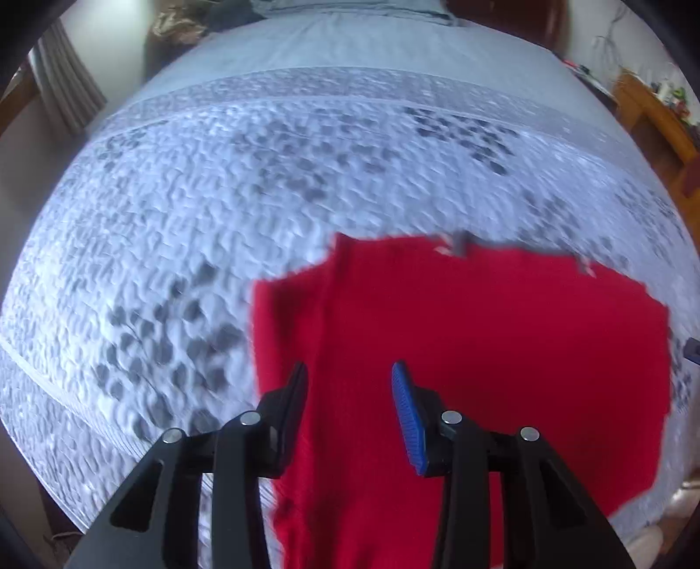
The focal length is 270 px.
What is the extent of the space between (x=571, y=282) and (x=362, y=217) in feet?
0.742

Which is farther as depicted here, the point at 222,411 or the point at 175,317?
the point at 175,317

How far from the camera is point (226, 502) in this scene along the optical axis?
4.3 cm

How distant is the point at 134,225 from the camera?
0.775 feet

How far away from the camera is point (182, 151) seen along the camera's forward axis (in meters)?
0.285

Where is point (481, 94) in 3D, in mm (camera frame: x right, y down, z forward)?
(257, -395, 362)

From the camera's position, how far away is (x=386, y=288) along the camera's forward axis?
0.665 ft

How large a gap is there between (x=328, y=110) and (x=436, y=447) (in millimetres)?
412

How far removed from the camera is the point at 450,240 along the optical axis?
0.223 meters

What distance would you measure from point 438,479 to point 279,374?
0.127 meters

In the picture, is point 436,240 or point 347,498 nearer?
point 347,498

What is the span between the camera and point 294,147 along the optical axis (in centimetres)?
28.9

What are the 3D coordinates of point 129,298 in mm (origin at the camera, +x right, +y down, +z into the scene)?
(-214, 1, 196)

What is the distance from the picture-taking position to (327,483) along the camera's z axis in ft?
0.442

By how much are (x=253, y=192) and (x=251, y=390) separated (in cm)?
19.6

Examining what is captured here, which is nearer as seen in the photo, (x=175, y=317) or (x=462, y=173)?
(x=175, y=317)

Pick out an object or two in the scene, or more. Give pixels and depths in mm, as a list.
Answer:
- red knit garment [503,333]: 189 mm
- quilted bedspread [271,184]: 259 mm

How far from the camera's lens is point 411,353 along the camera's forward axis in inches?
7.08
